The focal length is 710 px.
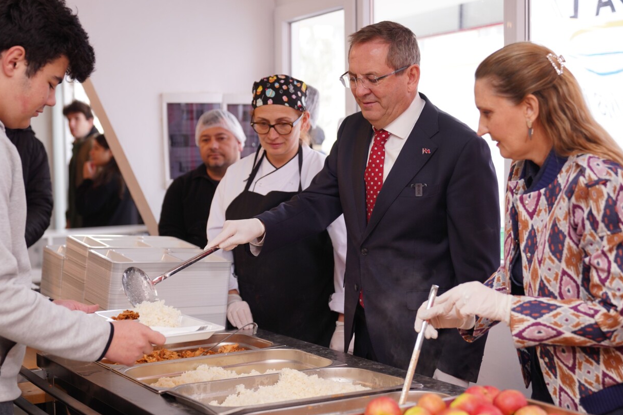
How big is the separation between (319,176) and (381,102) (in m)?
0.40

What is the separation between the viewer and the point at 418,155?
2.26 meters

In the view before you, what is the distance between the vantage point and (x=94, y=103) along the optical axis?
4108mm

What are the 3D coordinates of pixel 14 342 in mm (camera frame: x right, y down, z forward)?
(-622, 283, 1464)

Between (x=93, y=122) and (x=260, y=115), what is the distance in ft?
14.7

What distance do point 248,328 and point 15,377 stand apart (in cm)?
107

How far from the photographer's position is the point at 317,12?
4052 mm

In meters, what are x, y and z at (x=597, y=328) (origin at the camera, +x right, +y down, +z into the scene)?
(0.58, 0.24, 1.44)

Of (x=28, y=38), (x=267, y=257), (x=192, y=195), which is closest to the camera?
(x=28, y=38)

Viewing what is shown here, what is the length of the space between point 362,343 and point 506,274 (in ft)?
2.47

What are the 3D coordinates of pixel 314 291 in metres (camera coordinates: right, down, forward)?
(0.01, 0.33, 2.76)

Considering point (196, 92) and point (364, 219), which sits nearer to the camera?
point (364, 219)

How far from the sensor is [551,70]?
161cm

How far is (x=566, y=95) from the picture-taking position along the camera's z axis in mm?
1601

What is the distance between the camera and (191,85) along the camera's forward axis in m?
4.29

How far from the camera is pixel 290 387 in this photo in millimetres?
1772

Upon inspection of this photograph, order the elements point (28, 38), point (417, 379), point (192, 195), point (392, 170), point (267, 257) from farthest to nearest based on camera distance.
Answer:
1. point (192, 195)
2. point (267, 257)
3. point (392, 170)
4. point (417, 379)
5. point (28, 38)

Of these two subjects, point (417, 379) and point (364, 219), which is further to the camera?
point (364, 219)

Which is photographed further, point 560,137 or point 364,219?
point 364,219

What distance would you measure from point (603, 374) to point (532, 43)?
766 mm

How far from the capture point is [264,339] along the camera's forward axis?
2.30 metres

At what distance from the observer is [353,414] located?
144 centimetres

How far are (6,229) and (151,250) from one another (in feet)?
4.22
